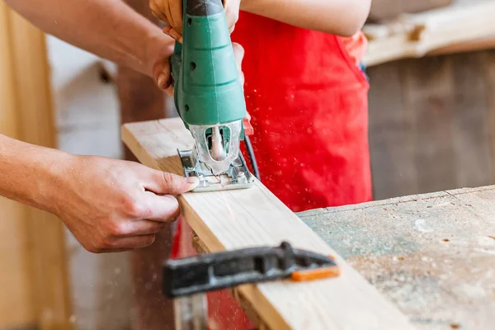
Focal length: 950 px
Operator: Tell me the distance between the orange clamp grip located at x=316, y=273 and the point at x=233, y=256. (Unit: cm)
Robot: 6.9 centimetres.
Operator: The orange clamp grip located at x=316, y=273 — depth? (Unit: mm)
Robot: 733 millimetres.
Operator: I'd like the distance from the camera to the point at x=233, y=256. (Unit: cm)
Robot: 71.2 centimetres.
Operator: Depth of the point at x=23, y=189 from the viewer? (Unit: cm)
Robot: 92.2 centimetres.
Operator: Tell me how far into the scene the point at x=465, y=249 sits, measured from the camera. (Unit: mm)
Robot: 793 millimetres.
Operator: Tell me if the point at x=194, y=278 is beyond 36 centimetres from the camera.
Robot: Yes.
